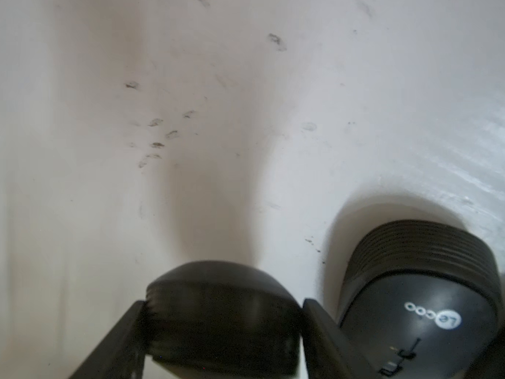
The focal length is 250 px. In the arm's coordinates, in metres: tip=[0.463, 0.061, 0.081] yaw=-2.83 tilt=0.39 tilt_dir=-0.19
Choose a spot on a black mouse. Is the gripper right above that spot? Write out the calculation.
Black mouse: pixel (219, 286)
Spot straight below the gripper: (222, 316)
Error right in the image ≈ 0.003 m
Error up in the image ≈ 0.022 m
Image right, in the arm's axes = (cos(yaw), sin(yaw)) = (cos(-2.83), sin(-2.83)) = (-0.952, -0.307)
Image up, in the arm's axes = (-sin(yaw), cos(yaw)) = (0.307, -0.952)
Move = error right × image right + error up × image up = 0.003 × (-0.952, -0.307) + 0.022 × (0.307, -0.952) = (0.004, -0.022) m
Target = tip + move = (0.463, 0.061) + (0.004, -0.022) = (0.467, 0.039) m
Length of the move = √(0.004² + (-0.022)²) = 0.022 m
Lined up (within 0.02 m)? 0.022 ≥ 0.02, so no
